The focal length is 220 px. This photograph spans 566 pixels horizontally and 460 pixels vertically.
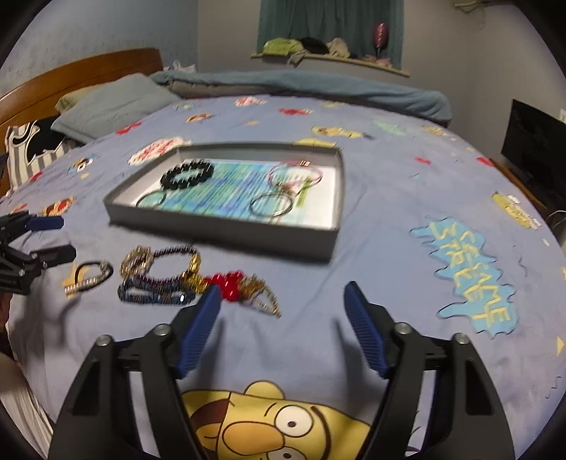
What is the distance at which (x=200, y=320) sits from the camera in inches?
3.23

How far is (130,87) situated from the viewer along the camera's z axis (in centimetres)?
79.0

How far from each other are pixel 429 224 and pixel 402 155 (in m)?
0.243

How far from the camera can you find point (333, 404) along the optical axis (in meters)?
0.096

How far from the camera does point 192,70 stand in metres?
1.533

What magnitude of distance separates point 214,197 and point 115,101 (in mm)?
1037

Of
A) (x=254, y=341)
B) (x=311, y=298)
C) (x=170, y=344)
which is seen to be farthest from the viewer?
(x=311, y=298)

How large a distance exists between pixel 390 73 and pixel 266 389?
246.6cm

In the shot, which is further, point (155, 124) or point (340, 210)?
point (155, 124)

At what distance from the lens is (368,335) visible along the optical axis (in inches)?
3.07

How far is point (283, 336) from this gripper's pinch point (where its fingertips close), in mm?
32

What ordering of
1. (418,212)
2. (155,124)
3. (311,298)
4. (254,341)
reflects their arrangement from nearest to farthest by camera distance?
(254,341), (311,298), (418,212), (155,124)

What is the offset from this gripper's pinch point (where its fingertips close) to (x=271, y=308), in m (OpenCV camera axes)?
(-0.007, 0.017, 0.018)

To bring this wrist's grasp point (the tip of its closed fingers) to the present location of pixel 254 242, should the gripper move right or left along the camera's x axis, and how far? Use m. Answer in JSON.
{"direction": "left", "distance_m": 0.023}

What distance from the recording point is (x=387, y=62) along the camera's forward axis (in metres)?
1.533

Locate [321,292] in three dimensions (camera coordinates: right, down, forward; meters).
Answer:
(0.031, 0.045, 0.158)

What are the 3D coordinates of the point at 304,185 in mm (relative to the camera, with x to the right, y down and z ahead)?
(31, -60, 279)

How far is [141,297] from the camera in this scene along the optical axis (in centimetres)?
14.8

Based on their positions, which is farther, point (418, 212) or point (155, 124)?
point (155, 124)

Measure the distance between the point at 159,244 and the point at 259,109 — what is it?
0.694 metres

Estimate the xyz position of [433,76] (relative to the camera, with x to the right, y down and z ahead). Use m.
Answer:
(1.555, -1.582, 1.355)

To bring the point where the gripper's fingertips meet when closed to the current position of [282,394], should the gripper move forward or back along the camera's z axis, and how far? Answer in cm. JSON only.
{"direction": "back", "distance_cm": 2.7}

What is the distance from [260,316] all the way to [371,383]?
88 mm

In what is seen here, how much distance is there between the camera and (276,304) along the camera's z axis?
150 mm

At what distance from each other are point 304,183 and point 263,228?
0.135 meters

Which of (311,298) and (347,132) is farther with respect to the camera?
(347,132)

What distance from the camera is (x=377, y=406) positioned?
9.0 cm
